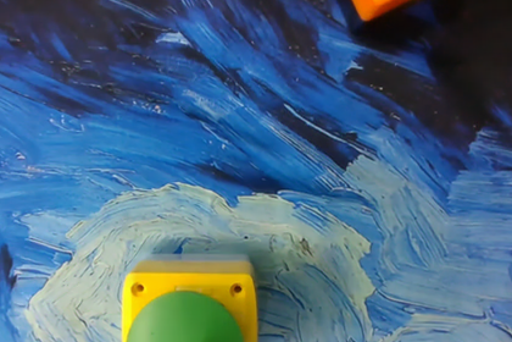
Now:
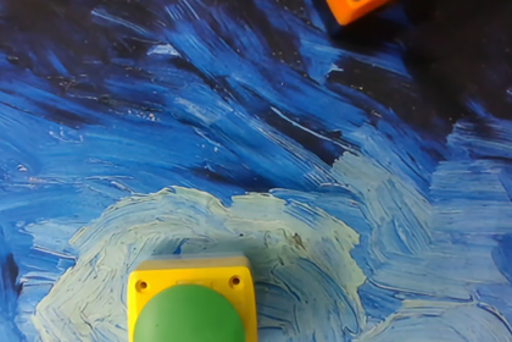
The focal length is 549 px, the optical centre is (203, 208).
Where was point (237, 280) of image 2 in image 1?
[238, 288]
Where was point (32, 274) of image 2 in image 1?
[26, 266]
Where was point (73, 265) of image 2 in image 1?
[69, 260]
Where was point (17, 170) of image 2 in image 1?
[15, 158]
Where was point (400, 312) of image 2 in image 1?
[409, 326]
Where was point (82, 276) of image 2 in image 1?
[78, 272]
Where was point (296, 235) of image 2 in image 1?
[304, 240]
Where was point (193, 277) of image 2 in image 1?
[192, 283]
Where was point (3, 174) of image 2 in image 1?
[0, 161]
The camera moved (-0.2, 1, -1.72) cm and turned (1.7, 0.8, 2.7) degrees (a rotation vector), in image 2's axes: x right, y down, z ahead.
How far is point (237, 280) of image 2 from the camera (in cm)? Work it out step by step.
Same point in image 1: (238, 288)
Lens distortion: small
Without the rotation = (238, 288) rotated by (-1.7, -0.8, -2.7) degrees = (235, 303)
Parallax in y = 303 - 280 = 23 px
Pixels from centre = 303 - 208 = 95 px
Depth = (focal length * move down - pixels from centre * move ahead) / parallax = (549 * 1 - 95 * (-1.72)) / 23 = (549 - (-163.4)) / 23 = 712.4 / 23 = 31.0 cm
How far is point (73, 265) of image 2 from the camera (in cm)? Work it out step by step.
Same point in image 1: (69, 260)
Lens distortion: small
Without the rotation = (69, 260) rotated by (-1.7, -0.8, -2.7) degrees = (63, 283)
Parallax in y = 283 - 265 = 18 px
Pixels from centre = 283 - 208 = 75 px
Depth = (focal length * move down - pixels from centre * move ahead) / parallax = (549 * 1 - 75 * (-1.72)) / 18 = (549 - (-129)) / 18 = 678 / 18 = 37.7 cm
